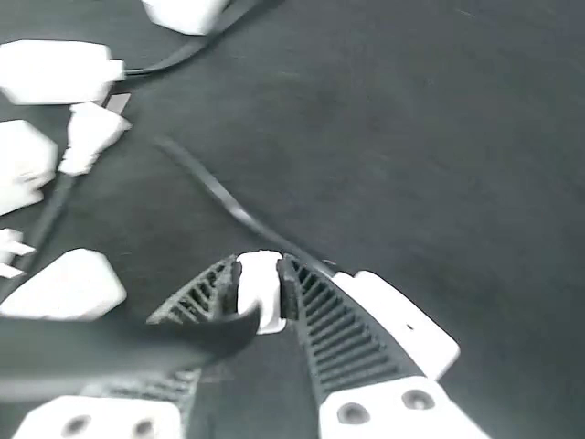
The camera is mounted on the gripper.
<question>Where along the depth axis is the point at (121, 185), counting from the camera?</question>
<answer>231 mm</answer>
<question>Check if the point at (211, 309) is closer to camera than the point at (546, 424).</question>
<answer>Yes</answer>
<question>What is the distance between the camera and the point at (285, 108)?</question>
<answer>238 mm</answer>
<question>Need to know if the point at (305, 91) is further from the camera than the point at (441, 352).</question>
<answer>Yes</answer>
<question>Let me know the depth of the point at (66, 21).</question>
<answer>269 mm</answer>
